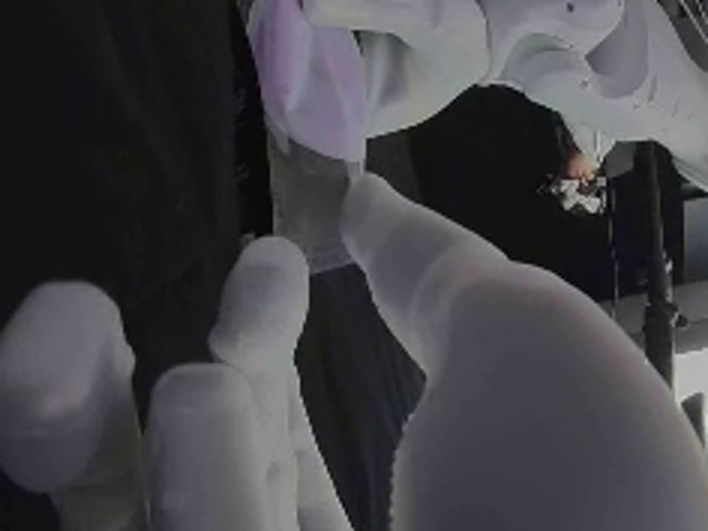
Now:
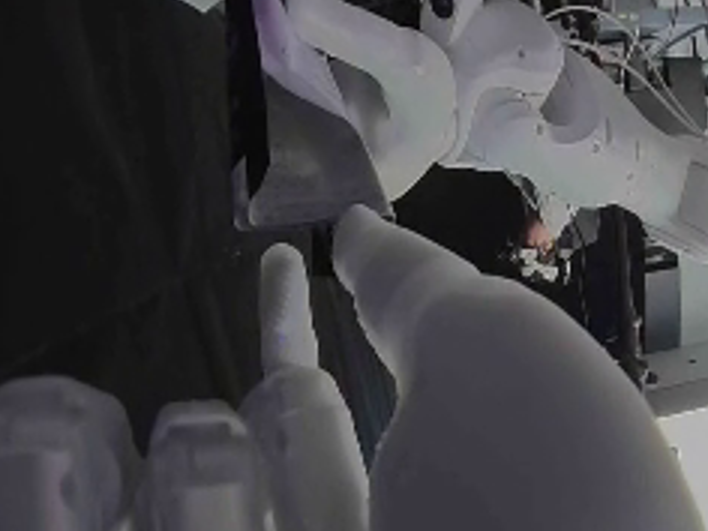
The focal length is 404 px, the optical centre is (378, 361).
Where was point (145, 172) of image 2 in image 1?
[178, 142]
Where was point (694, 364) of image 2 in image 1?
out of view
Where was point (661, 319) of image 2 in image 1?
[700, 247]
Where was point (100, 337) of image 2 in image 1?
[149, 307]
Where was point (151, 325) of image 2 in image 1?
[196, 289]
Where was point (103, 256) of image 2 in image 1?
[146, 230]
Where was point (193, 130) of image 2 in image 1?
[221, 93]
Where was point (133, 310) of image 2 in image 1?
[178, 277]
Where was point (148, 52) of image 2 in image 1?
[170, 23]
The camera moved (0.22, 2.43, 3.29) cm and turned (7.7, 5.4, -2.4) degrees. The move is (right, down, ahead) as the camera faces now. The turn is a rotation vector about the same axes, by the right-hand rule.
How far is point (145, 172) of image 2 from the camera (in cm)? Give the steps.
In image 1: (178, 142)
Lens distortion: too large to triangulate
Estimated depth ≈ 76.9 cm
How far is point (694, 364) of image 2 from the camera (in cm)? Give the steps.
In image 1: out of view, so can't triangulate
Estimated depth ≈ 234.9 cm
